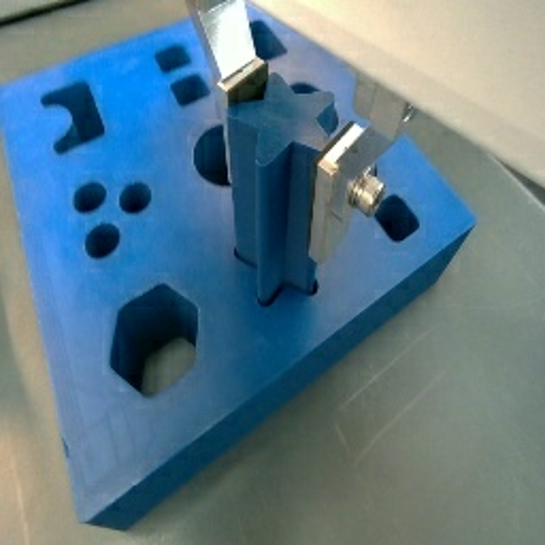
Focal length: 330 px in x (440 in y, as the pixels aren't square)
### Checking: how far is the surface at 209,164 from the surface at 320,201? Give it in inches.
~5.1 in

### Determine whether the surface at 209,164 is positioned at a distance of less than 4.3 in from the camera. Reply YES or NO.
NO

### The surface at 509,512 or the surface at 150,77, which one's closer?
Pretty sure it's the surface at 509,512.

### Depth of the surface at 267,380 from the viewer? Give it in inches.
Somewhere near 5.7 in.

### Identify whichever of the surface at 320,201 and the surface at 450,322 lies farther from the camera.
Probably the surface at 450,322.

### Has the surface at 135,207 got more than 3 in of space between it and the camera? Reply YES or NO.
YES

